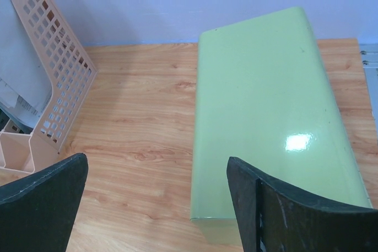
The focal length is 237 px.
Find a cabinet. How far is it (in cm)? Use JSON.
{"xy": [265, 110], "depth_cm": 25.5}
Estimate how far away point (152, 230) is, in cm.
40.1
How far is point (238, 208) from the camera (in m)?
0.12
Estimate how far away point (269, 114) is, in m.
0.25
